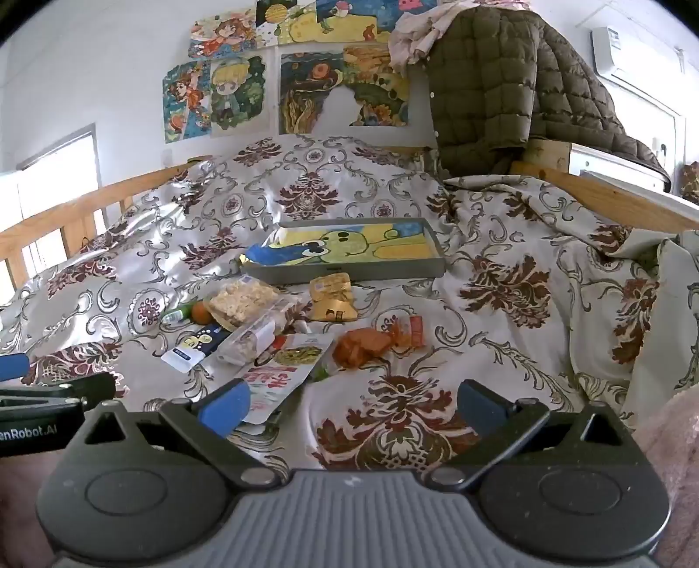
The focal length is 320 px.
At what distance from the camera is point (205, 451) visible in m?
0.060

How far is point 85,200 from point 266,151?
0.569 meters

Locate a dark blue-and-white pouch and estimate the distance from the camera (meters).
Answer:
[195,345], 0.362 meters

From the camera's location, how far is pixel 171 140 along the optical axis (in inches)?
46.08

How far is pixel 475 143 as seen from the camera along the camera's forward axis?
32.44 inches

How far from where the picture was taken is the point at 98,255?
54.3 centimetres

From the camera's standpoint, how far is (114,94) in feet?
3.324

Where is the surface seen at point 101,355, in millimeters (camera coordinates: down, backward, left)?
(64, -308, 313)

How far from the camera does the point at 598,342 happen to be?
29.2 cm

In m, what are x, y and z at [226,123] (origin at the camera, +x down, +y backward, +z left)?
(-0.766, -1.153, 0.546)

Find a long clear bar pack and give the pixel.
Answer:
(258, 334)

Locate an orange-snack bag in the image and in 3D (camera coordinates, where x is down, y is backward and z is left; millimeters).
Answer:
[369, 343], at (45, -360, -17)

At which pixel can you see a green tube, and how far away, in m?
(177, 314), 0.408 m

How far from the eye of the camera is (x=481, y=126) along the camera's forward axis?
782 millimetres

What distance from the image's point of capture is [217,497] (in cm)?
4.7

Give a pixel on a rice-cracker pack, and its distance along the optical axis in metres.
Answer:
(240,301), 0.433 metres

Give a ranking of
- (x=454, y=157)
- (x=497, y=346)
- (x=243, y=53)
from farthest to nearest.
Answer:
(x=243, y=53) → (x=454, y=157) → (x=497, y=346)

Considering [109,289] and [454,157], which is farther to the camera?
[454,157]

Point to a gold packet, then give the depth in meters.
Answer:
(331, 297), 0.467 meters

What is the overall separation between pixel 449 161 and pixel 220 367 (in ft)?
2.982

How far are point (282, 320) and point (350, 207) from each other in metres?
0.473

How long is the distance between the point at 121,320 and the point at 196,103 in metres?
1.199

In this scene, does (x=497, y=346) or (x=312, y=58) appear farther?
(x=312, y=58)
